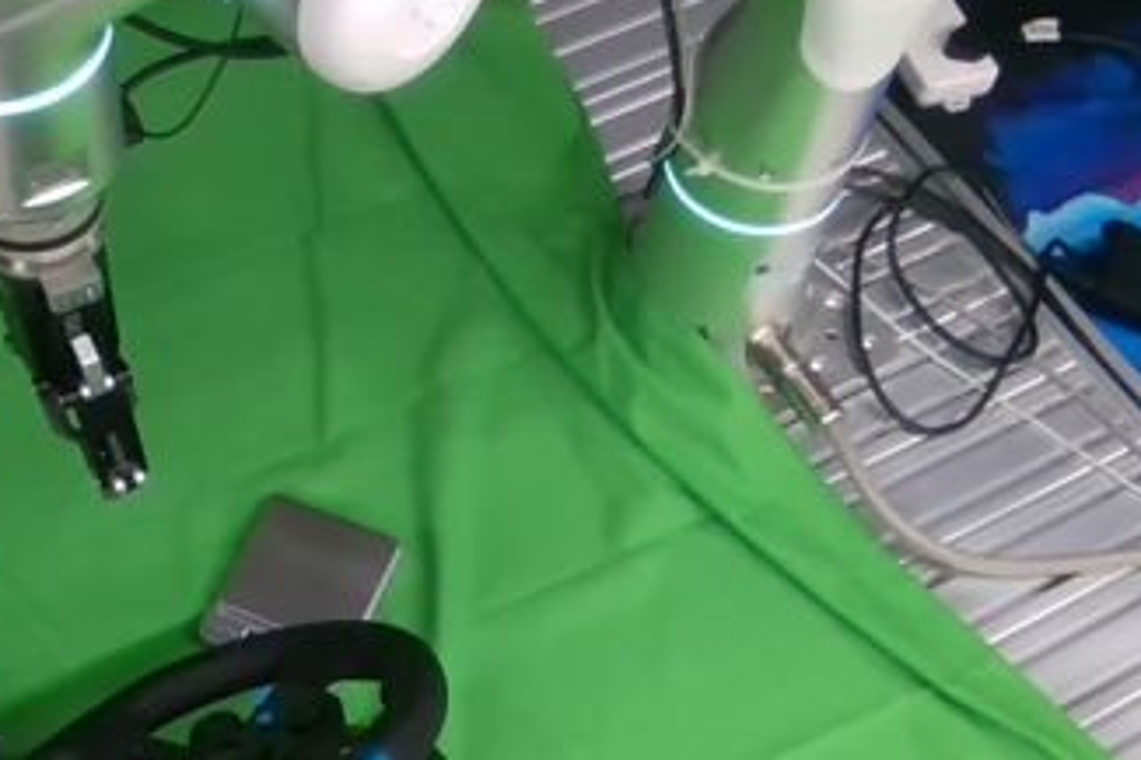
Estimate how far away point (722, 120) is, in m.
1.012
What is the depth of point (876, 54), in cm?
94.5
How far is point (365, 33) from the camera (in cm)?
62.0
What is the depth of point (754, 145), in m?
1.011
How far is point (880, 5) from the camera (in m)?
0.898
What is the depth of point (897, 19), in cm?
92.1
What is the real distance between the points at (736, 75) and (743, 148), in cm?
5.0
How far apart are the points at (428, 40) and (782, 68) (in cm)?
39.5
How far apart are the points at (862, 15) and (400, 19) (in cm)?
39.8
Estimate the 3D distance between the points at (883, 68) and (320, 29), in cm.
49.0
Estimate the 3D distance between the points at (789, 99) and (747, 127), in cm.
3.6
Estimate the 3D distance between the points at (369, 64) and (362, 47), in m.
0.011
